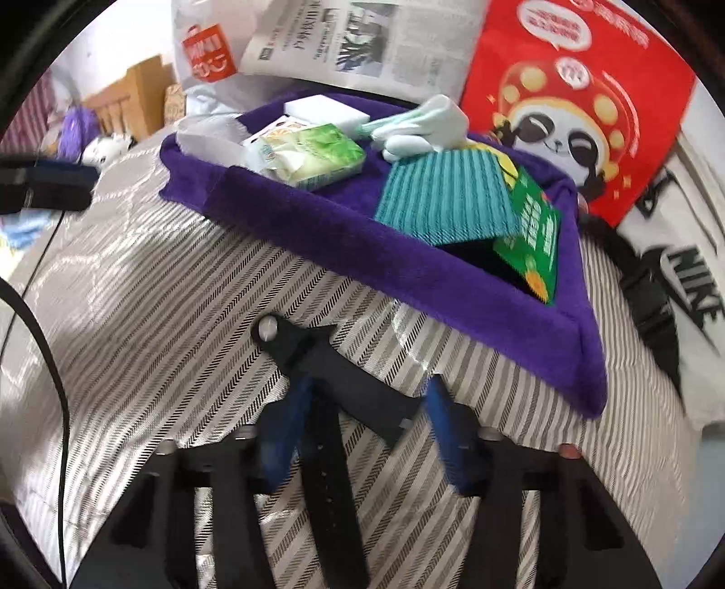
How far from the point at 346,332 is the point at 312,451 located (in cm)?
6.5

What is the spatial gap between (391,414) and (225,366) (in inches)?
3.49

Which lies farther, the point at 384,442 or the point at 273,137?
the point at 273,137

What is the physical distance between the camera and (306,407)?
0.350 feet

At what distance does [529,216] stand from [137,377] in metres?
0.282

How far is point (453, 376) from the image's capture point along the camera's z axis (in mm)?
141

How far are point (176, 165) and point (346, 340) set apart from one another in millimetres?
209

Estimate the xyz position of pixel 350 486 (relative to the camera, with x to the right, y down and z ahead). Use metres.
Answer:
(-0.008, 0.081, 0.108)

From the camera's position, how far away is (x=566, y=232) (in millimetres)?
177

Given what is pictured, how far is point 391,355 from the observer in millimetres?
145

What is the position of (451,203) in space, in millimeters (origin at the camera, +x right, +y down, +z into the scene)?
(49, -62, 150)

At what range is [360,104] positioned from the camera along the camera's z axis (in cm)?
26.6

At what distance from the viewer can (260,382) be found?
0.425 feet

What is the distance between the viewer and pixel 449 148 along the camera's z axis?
21.2 centimetres

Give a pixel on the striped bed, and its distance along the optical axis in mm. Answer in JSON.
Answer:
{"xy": [158, 317], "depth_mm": 140}

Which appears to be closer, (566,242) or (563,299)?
(563,299)

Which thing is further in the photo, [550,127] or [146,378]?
[550,127]

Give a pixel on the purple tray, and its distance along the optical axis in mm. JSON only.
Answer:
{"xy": [408, 271], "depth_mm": 145}

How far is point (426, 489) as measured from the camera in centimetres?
11.0
